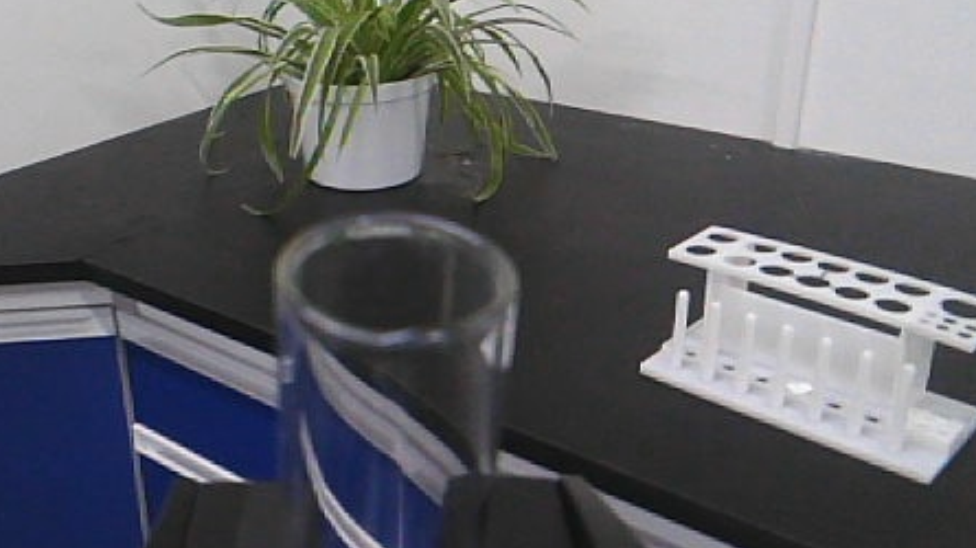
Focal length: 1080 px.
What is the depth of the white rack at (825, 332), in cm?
80.4
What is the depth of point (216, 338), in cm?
104.5
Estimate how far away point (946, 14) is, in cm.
117.9
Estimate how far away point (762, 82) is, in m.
1.334
